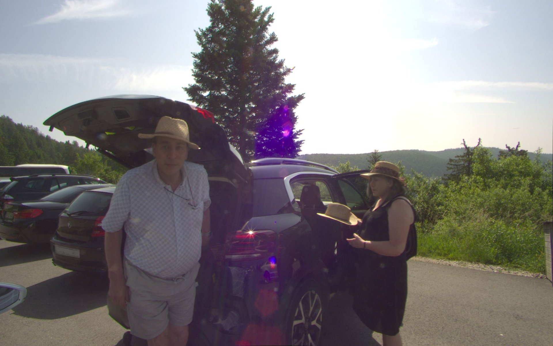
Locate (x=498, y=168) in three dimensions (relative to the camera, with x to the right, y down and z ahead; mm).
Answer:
(10965, -454, 13997)

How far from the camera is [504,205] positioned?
10.2 meters

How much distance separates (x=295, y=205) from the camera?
2.29 meters

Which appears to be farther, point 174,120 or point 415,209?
point 415,209

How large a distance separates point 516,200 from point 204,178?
12.7 m

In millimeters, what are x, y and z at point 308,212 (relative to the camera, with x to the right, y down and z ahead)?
(372, 382, 3340)

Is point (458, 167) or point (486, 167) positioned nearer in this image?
point (486, 167)

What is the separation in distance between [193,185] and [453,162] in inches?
2520

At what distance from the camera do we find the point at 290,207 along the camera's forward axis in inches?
94.1

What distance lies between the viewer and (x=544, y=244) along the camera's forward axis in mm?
5399

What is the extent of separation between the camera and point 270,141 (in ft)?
42.1

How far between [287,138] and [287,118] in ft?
3.05

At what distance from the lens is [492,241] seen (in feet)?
19.2

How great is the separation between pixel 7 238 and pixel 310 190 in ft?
20.3

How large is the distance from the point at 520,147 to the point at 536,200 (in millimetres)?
48835

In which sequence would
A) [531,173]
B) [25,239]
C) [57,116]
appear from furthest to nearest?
[531,173] → [25,239] → [57,116]

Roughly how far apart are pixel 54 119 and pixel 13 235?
5.19 m

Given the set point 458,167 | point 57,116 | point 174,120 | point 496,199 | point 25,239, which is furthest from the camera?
point 458,167

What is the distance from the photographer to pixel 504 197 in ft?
33.3

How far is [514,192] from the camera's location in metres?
11.2

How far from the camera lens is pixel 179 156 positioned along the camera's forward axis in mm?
1659

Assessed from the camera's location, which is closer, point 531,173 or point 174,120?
point 174,120

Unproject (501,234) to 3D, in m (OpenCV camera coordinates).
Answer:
(4.66, 1.12, 5.88)
